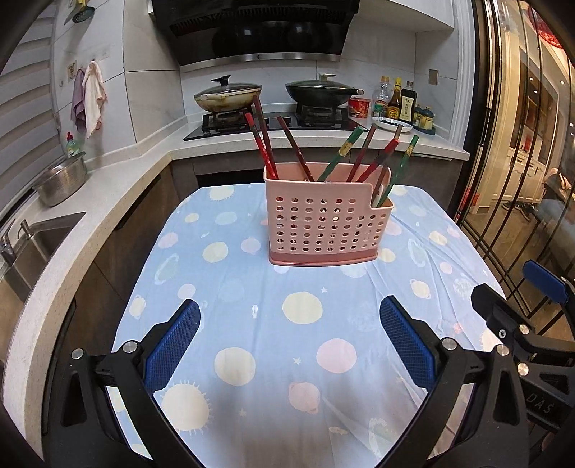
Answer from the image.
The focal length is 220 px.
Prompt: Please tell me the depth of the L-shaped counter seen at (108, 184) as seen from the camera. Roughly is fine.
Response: 51 cm.

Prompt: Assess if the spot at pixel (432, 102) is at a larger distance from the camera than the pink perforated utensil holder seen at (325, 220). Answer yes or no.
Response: Yes

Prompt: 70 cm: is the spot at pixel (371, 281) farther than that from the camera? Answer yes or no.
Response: No

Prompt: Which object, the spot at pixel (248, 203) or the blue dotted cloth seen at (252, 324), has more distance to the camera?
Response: Looks like the spot at pixel (248, 203).

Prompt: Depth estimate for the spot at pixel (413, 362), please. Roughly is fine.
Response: Somewhere near 7 cm.

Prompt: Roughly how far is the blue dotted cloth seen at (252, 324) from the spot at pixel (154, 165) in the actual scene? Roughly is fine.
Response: 60 cm or so.

